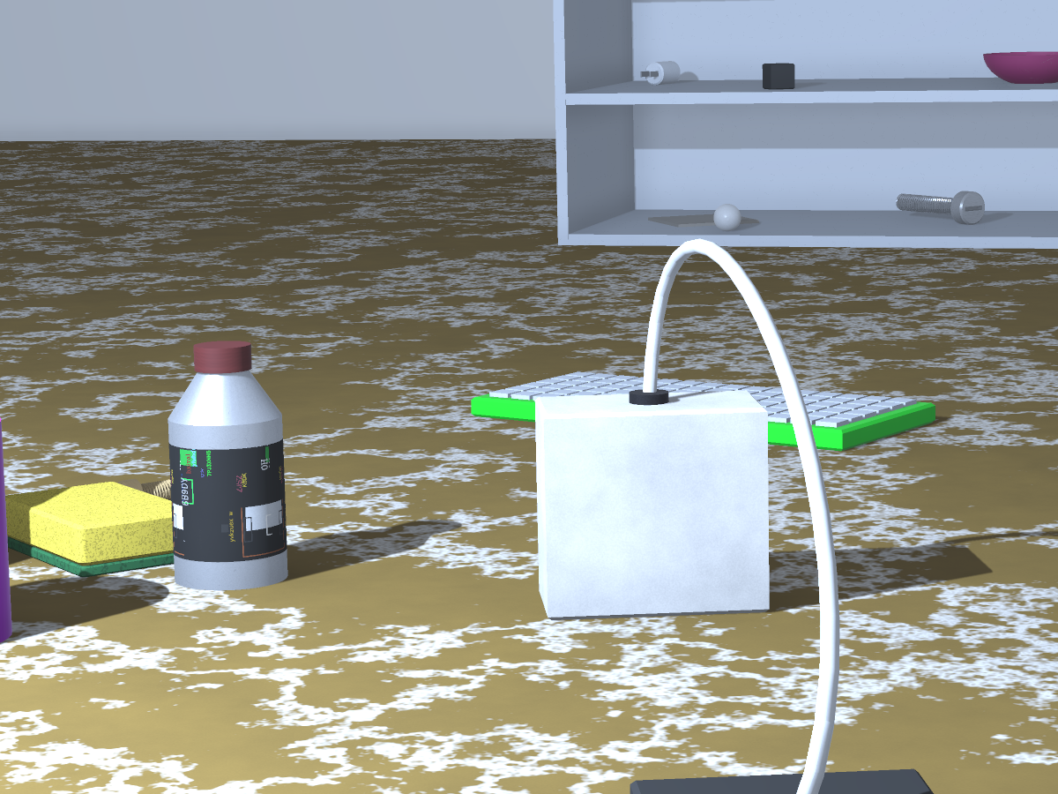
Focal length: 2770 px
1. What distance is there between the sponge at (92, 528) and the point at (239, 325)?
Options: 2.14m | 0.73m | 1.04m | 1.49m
1.04m
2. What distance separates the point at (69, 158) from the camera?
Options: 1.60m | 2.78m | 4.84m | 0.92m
4.84m
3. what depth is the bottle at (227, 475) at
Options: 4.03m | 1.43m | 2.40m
1.43m
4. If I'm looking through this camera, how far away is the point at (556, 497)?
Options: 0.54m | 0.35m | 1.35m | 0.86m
1.35m
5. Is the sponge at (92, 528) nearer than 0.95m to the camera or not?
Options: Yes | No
No
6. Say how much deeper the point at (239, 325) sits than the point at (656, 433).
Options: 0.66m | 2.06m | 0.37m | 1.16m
1.16m
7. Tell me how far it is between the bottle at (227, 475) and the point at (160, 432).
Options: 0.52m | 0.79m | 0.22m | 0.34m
0.52m
